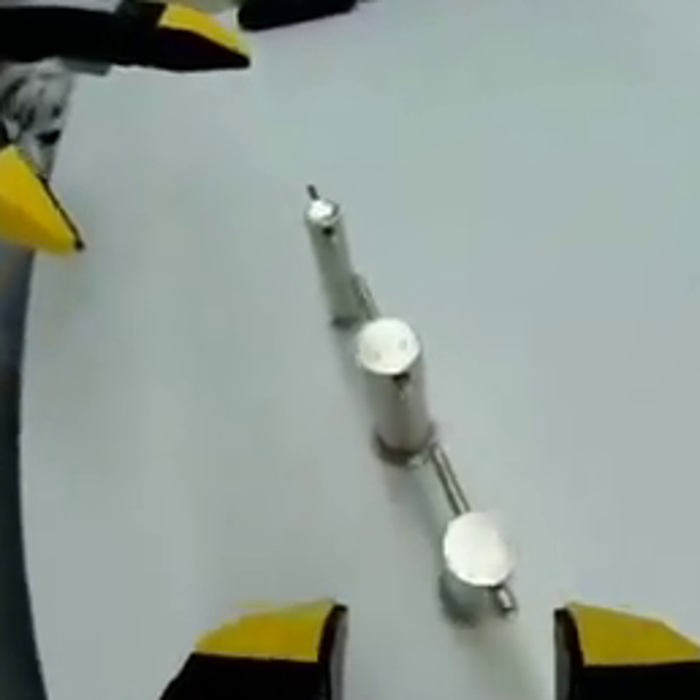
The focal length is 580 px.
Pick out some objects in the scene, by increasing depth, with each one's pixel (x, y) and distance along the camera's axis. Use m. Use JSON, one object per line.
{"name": "silver metal cylinder", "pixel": [476, 557], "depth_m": 0.133}
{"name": "silver metal cylinder", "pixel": [389, 354], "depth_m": 0.166}
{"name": "silver metal cylinder", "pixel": [324, 221], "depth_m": 0.201}

